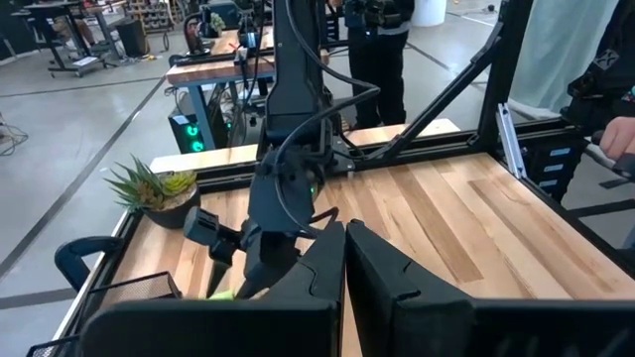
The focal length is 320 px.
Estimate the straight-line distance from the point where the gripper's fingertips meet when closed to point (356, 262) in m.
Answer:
0.02

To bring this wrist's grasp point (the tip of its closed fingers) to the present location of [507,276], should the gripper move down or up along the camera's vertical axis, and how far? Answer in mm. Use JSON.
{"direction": "down", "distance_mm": 111}

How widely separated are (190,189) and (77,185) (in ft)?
7.76

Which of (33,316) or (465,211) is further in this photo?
(33,316)

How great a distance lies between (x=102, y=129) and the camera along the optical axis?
3.14 m

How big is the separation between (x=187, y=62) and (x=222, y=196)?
1.23 meters

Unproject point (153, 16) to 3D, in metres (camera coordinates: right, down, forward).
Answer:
(-2.843, -2.825, 5.435)

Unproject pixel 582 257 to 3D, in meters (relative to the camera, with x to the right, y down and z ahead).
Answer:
(0.375, 0.108, 0.452)

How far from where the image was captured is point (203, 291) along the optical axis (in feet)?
1.52

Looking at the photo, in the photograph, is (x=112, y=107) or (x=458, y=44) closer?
(x=112, y=107)

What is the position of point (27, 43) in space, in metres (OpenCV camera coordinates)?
(-4.486, -2.126, 4.888)

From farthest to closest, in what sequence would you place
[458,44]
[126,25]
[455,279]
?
[126,25] → [458,44] → [455,279]

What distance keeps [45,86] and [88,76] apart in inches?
21.52

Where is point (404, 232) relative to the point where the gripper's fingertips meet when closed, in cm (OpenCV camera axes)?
(12.8, 6.4, 41.4)

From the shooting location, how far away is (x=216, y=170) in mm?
692

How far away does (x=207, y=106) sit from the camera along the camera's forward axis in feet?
5.60

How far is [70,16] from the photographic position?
178.09 inches

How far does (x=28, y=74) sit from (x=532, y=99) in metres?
6.80

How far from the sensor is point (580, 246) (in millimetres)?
469

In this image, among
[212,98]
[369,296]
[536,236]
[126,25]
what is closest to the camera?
[369,296]

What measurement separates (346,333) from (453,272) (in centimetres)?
17.7

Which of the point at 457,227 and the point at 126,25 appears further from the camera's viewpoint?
the point at 126,25

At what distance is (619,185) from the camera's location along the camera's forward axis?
194.5 cm

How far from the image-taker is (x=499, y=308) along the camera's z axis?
3.5 cm

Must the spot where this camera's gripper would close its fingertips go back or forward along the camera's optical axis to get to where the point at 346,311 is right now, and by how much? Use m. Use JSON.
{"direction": "forward", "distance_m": 0.308}

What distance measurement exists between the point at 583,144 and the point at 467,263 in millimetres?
497

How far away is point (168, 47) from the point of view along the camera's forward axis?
531.7 centimetres
